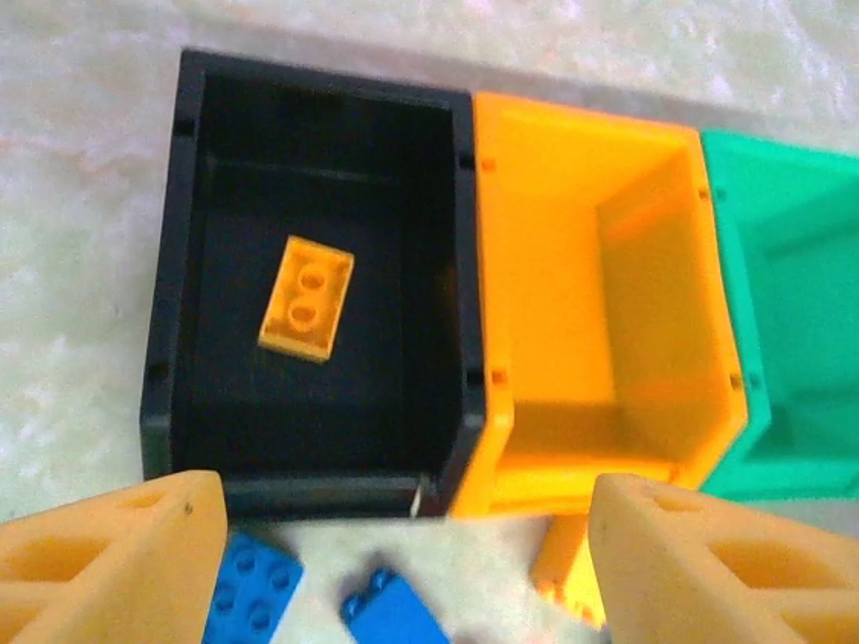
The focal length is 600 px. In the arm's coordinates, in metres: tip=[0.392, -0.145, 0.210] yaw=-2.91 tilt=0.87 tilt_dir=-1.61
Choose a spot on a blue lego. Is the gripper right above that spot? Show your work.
Blue lego: pixel (258, 576)
Spot straight below the gripper: (292, 468)
Error right in the image ~ -0.009 m
Error up in the image ~ -0.042 m
Image right, in the arm's axes = (cos(yaw), sin(yaw)) = (cos(-2.91), sin(-2.91)) = (-0.973, -0.230)
Image up, in the arm's axes = (-sin(yaw), cos(yaw)) = (0.230, -0.973)
Move = error right * image right + error up * image up = -0.009 * (-0.973, -0.230) + (-0.042) * (0.230, -0.973) = (-0.001, 0.043) m
New position = tip + move = (0.392, -0.145) + (-0.001, 0.043) = (0.391, -0.102) m
Distance to move = sqrt((-0.001)**2 + 0.043**2) = 0.043 m
Lined up (within 0.02 m)? 0.043 >= 0.02, so no
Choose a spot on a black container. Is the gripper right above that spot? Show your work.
Black container: pixel (350, 164)
Spot straight below the gripper: (292, 468)
Error right in the image ~ 0.022 m
Error up in the image ~ 0.148 m
Image right, in the arm's axes = (cos(yaw), sin(yaw)) = (cos(-2.91), sin(-2.91)) = (-0.973, -0.230)
Image up, in the arm's axes = (-sin(yaw), cos(yaw)) = (0.230, -0.973)
Move = error right * image right + error up * image up = 0.022 * (-0.973, -0.230) + 0.148 * (0.230, -0.973) = (0.013, -0.149) m
New position = tip + move = (0.392, -0.145) + (0.013, -0.149) = (0.405, -0.294) m
Distance to move = sqrt(0.013**2 + (-0.149)**2) = 0.150 m
Lined up (within 0.02 m)? 0.150 >= 0.02, so no
